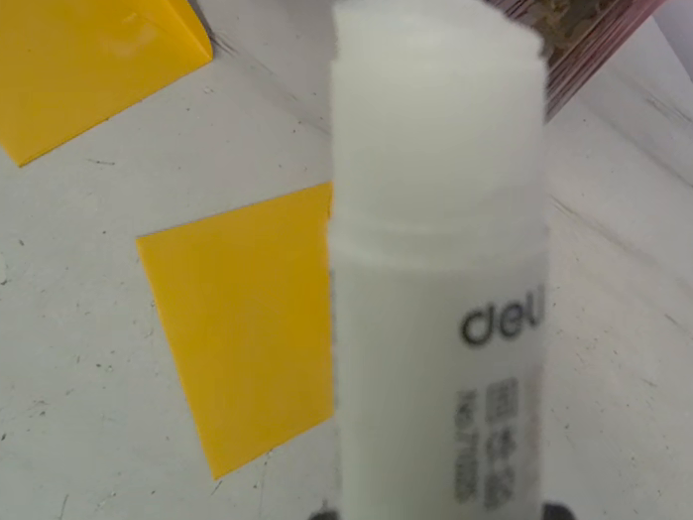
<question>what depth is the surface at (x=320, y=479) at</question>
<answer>34.4 cm or so.</answer>
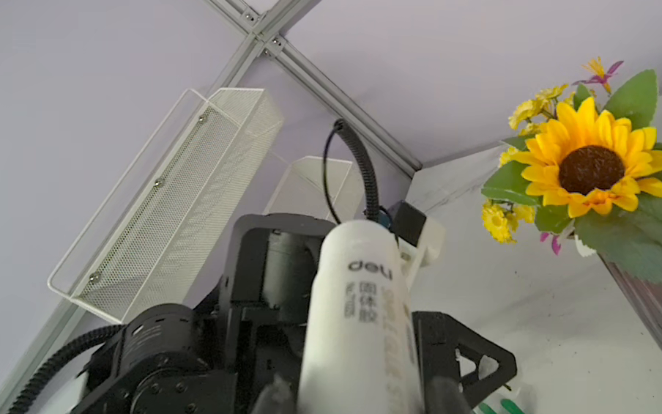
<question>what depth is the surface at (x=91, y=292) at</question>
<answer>67.1 cm or so.</answer>
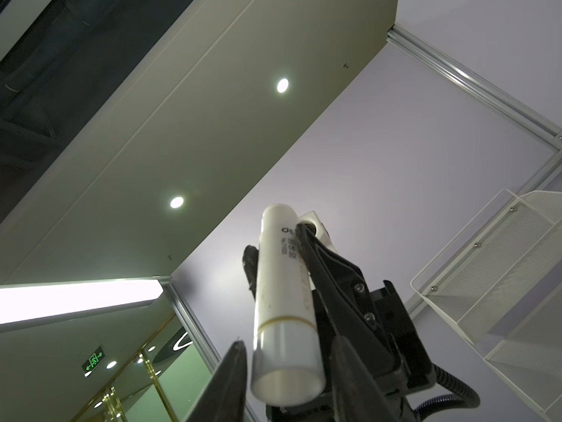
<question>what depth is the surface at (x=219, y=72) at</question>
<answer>180.5 cm or so.</answer>
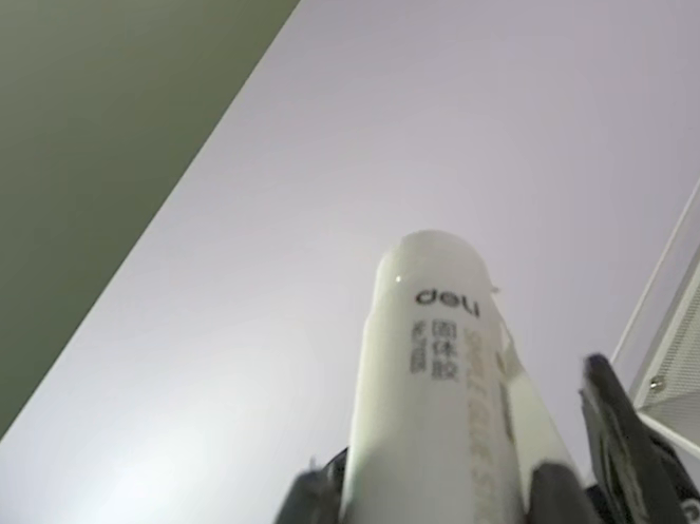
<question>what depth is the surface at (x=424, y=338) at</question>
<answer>10.7 cm or so.</answer>
